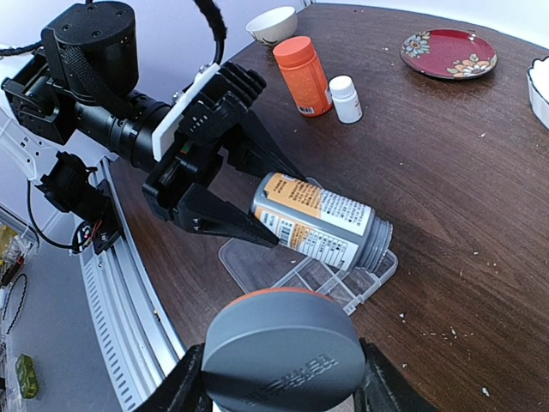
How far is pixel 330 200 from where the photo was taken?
20.7 centimetres

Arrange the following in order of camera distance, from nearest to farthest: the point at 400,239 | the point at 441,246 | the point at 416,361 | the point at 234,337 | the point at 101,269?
the point at 234,337
the point at 416,361
the point at 441,246
the point at 400,239
the point at 101,269

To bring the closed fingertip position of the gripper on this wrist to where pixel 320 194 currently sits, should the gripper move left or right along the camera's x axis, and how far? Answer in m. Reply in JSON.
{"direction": "right", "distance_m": 0.029}

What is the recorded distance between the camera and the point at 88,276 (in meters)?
0.412

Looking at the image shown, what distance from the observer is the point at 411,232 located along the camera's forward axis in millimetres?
261

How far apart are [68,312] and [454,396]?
55.0 centimetres

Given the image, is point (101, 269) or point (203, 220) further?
point (101, 269)

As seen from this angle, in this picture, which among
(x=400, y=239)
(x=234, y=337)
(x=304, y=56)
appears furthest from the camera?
(x=304, y=56)

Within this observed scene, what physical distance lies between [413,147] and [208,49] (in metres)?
0.585

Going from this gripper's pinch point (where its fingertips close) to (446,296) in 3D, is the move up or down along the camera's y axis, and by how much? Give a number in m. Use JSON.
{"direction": "down", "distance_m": 0.026}

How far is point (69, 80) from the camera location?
0.157 metres

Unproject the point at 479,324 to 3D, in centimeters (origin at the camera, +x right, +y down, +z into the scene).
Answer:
(16.9, 10.1, 19.0)

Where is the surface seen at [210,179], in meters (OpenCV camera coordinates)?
(-0.059, -0.021, 0.246)

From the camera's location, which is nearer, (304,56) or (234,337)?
(234,337)

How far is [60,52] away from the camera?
0.451ft

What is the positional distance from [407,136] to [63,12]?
366 mm

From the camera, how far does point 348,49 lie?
477 millimetres

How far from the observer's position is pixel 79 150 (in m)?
0.597

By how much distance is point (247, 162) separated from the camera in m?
0.248

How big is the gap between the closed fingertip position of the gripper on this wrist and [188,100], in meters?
0.128

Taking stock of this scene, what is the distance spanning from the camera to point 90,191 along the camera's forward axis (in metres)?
0.447

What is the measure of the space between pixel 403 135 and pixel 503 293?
21.4 centimetres

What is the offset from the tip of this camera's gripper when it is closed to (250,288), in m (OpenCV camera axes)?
(-0.032, 0.034, 0.203)

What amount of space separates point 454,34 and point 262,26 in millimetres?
417

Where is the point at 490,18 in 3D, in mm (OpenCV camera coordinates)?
(411, -360, 380)

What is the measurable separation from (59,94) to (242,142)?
16.4 centimetres

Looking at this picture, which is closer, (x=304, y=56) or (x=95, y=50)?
(x=95, y=50)
